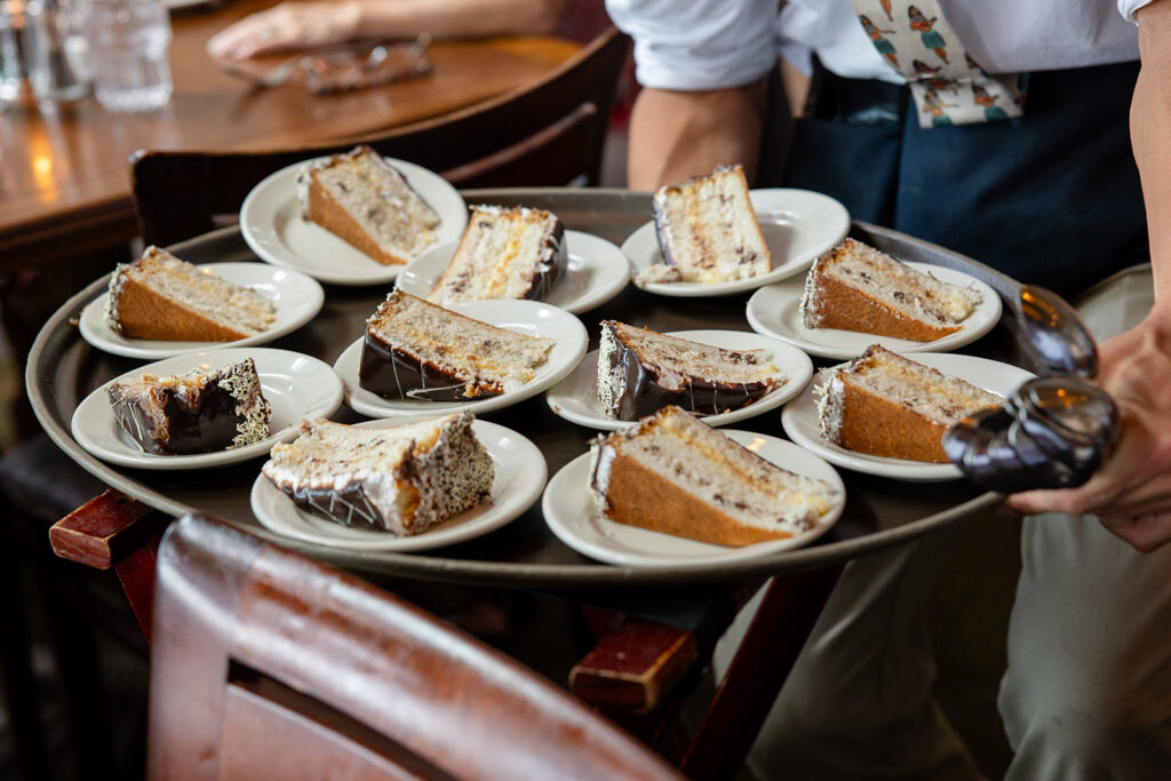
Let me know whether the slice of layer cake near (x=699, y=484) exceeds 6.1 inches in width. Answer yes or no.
No
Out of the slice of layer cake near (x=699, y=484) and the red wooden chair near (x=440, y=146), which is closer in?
The slice of layer cake
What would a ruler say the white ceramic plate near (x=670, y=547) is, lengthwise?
About 6.4 inches
